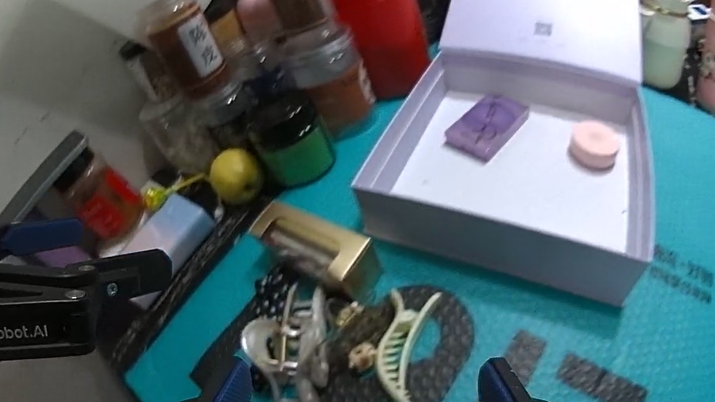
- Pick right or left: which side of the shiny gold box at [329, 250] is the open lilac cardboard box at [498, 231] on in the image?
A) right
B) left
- A
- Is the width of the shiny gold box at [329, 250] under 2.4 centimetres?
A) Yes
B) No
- B
